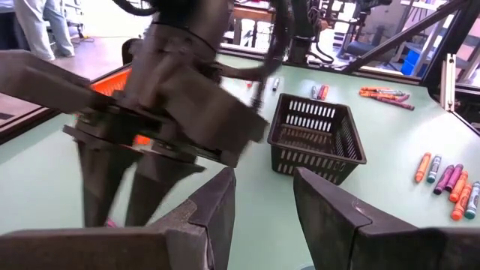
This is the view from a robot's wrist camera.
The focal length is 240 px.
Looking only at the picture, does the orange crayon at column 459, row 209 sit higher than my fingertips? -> No
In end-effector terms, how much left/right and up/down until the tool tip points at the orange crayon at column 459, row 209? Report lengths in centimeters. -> Right by 27.5 centimeters, down by 14.4 centimeters
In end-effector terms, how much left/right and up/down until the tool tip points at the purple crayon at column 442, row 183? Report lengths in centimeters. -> Right by 28.6 centimeters, down by 13.2 centimeters
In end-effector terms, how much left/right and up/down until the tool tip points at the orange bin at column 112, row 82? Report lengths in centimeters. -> Left by 23.0 centimeters, up by 0.1 centimeters
